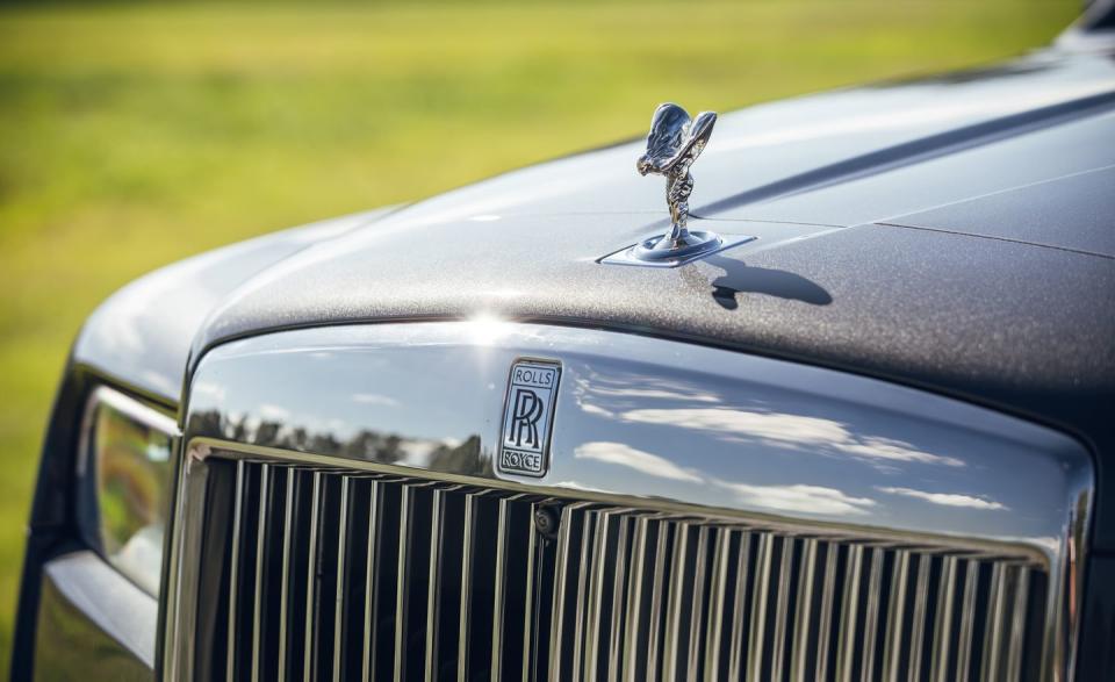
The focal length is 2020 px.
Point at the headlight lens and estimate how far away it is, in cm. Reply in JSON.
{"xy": [127, 482], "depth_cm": 178.2}
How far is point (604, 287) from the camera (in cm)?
139.8
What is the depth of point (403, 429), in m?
1.421
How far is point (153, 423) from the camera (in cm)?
171.7
